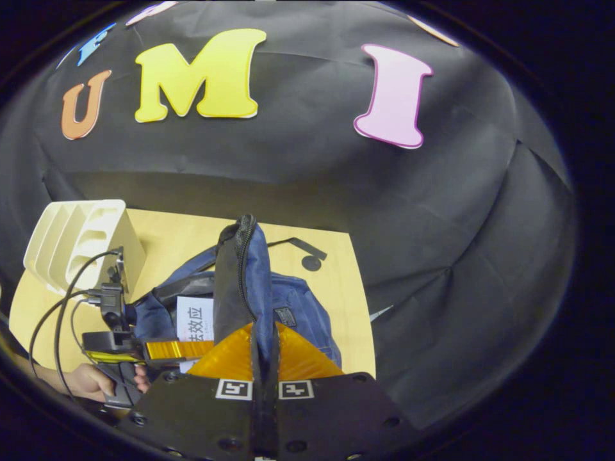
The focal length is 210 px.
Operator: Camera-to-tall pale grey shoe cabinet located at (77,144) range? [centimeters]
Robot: Not in view.
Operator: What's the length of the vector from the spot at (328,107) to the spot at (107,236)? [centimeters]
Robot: 56.5
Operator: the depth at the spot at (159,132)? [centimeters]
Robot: 41.6
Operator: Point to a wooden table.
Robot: (171,237)
